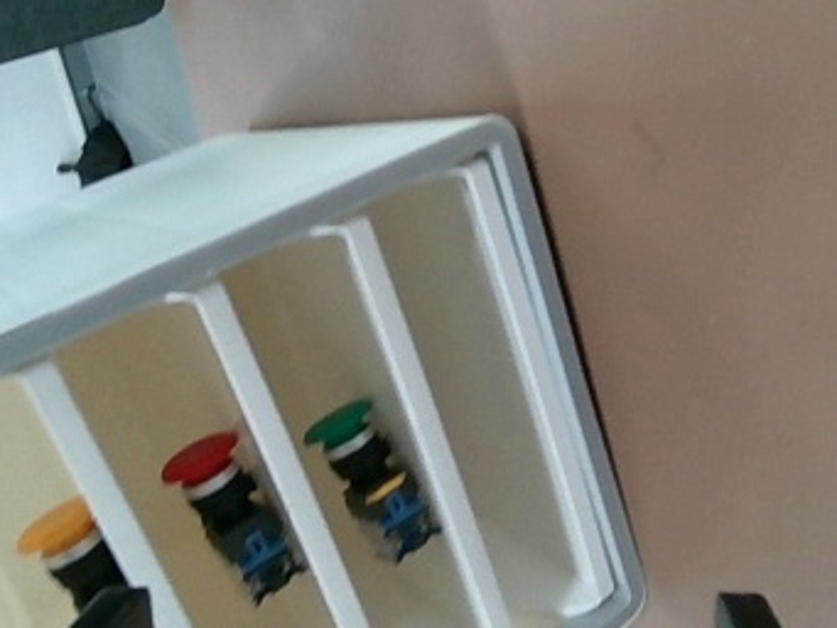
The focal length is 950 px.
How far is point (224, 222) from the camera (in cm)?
38.2
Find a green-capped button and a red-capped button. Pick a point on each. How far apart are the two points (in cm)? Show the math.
Green-capped button: at (366, 459), depth ~ 47.2 cm
Red-capped button: at (222, 509), depth ~ 44.5 cm
Offset in the image plane ~ 6.7 cm
Depth offset = 47.2 - 44.5 = 2.7 cm
Straight-line distance = sqrt(offset in the image plane**2 + depth offset**2) = sqrt(6.7**2 + 2.7**2) = 7.2 cm
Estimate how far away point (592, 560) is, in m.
0.502
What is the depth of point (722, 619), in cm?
14.5
